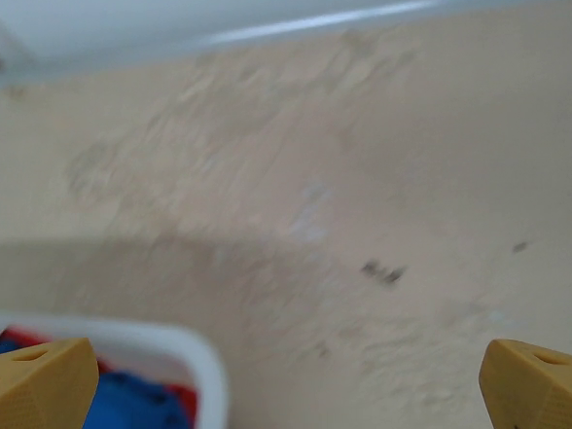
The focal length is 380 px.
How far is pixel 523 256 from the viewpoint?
10.86 inches

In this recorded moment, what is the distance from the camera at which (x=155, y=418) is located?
17.5 cm

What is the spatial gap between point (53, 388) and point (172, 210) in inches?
11.75

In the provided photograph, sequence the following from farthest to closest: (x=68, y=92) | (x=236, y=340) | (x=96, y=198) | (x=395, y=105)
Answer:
(x=68, y=92)
(x=96, y=198)
(x=395, y=105)
(x=236, y=340)

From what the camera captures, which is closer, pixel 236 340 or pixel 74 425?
pixel 74 425

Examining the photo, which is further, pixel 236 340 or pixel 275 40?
pixel 275 40

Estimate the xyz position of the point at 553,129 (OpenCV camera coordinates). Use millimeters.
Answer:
(217, -69, 310)

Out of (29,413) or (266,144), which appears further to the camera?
(266,144)

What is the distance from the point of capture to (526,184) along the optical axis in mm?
297

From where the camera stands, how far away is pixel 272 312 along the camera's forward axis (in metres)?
0.303

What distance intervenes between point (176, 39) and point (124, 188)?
22.3 centimetres

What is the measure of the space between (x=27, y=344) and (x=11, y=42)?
0.591m

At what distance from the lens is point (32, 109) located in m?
0.490

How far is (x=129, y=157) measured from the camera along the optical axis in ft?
1.351

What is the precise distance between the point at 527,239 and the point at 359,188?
0.132m

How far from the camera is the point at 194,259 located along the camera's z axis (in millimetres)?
340

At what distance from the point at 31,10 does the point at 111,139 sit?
28.2 centimetres

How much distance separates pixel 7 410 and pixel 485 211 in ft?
1.014

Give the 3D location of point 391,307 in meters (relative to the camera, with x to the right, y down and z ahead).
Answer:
(0.078, 0.069, 0.283)

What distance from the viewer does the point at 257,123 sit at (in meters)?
0.389

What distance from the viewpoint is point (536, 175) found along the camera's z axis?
0.298 m

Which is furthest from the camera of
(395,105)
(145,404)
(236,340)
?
(395,105)

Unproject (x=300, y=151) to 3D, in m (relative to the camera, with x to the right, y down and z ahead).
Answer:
(0.013, -0.059, 0.362)
